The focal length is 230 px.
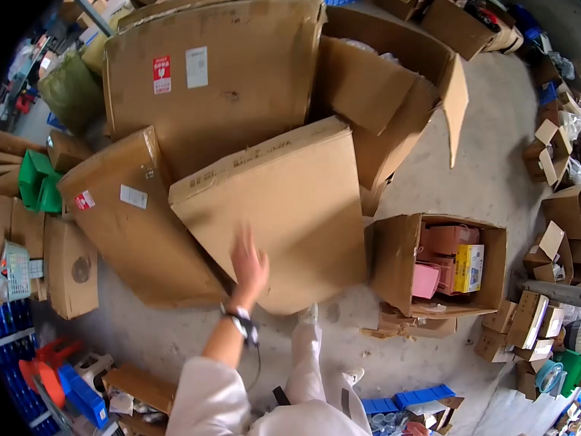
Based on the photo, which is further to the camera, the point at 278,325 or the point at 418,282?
the point at 278,325

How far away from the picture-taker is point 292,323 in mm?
1164

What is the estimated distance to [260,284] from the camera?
56.6cm

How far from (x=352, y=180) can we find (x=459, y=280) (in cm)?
66.1

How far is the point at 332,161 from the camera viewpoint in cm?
63.9

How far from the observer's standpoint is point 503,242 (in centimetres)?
67.0

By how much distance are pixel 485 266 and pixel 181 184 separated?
3.948 ft

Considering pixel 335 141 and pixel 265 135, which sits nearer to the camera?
pixel 335 141

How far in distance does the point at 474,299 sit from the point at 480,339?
0.65 meters

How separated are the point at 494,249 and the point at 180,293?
152.3 cm

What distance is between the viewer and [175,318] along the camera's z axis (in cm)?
112.8

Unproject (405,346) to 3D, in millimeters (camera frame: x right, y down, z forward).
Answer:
(654, 756, 1092)

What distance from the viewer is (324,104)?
61.9cm

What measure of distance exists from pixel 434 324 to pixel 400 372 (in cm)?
46.0

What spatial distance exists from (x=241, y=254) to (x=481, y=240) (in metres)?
1.00

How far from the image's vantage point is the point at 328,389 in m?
1.11

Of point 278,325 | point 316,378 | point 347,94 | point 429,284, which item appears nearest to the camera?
point 347,94

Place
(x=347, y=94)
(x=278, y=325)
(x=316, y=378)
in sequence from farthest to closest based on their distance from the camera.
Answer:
(x=278, y=325) > (x=316, y=378) > (x=347, y=94)

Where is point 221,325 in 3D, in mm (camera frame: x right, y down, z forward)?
(-156, 230, 452)

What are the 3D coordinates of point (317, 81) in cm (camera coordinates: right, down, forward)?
(6.7, -40.9, 61.0)

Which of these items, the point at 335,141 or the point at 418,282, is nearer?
the point at 335,141

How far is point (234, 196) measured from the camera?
0.65 meters

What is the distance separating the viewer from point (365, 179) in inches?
29.74
